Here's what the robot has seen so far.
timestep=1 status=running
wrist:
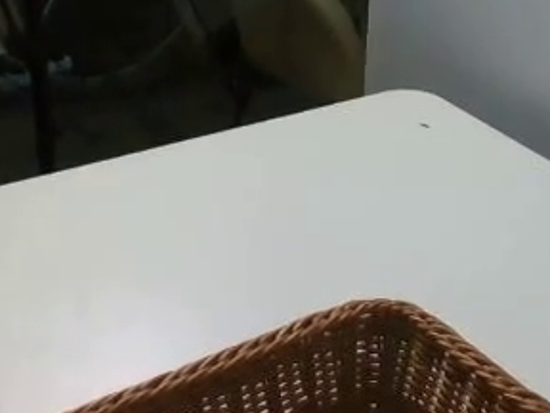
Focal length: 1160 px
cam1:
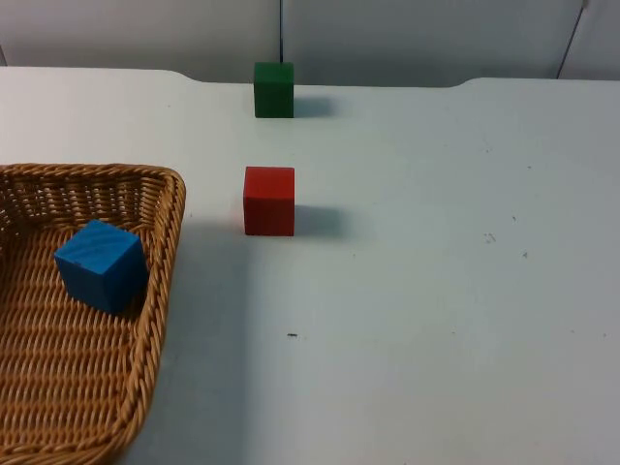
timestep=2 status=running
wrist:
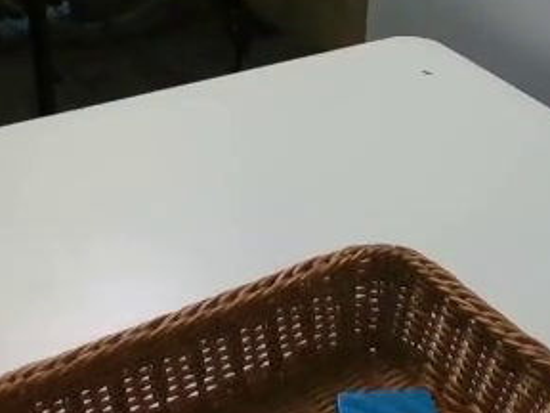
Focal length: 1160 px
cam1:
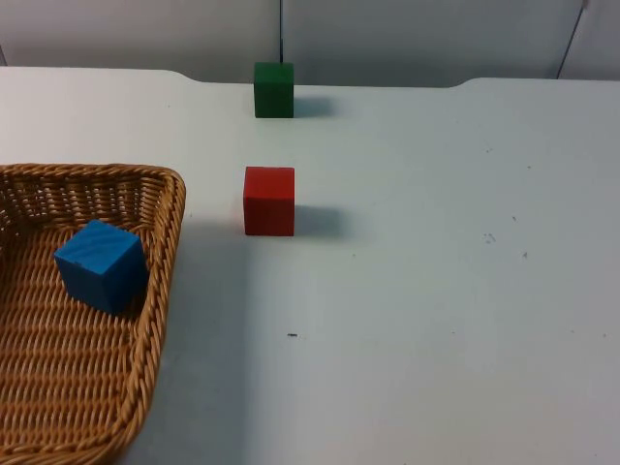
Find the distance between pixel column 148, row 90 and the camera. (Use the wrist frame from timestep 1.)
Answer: Around 2.93m
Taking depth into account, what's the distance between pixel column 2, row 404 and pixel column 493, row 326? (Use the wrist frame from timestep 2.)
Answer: Around 0.26m
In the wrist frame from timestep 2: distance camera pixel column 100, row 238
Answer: Around 0.81m
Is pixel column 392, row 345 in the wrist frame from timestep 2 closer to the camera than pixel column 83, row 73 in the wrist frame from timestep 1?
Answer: Yes
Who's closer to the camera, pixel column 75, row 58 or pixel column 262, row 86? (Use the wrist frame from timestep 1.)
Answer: Pixel column 262, row 86
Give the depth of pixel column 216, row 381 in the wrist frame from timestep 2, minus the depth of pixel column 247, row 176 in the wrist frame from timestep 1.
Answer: -0.32m
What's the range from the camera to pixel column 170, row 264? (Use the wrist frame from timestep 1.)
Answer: Around 0.86m
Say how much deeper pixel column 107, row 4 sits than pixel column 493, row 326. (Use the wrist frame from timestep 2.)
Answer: Around 2.36m
